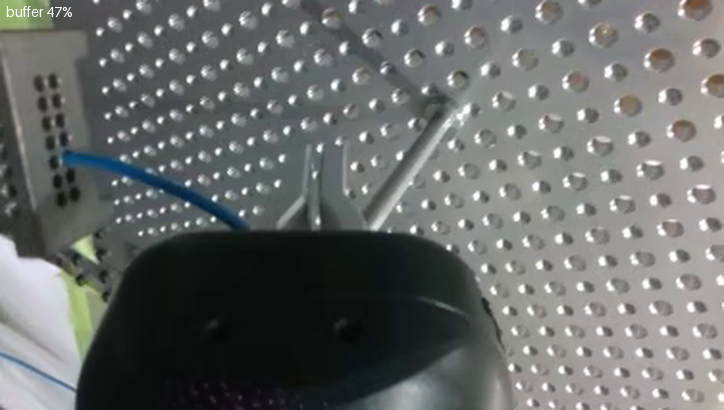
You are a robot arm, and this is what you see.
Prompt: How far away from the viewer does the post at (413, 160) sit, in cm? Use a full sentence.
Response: The post at (413, 160) is at a depth of 22.2 centimeters.

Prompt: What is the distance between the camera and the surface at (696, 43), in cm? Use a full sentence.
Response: In this image, the depth of the surface at (696, 43) is roughly 19.1 centimeters.

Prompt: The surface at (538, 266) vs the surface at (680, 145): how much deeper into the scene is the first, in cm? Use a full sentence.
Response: With the surface at (680, 145) set to zero depth, the surface at (538, 266) sits at 6.5 centimeters.

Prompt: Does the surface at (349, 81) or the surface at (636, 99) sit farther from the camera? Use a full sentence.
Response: Seen from the camera, of the surface at (349, 81) and the surface at (636, 99) the further one is the surface at (349, 81).

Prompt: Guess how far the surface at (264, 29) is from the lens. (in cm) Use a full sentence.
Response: The range from the camera to the surface at (264, 29) is 26.5 centimeters.

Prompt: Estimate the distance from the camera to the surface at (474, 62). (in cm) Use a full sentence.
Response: From the viewpoint of this photo, the surface at (474, 62) is 22.9 centimeters away.

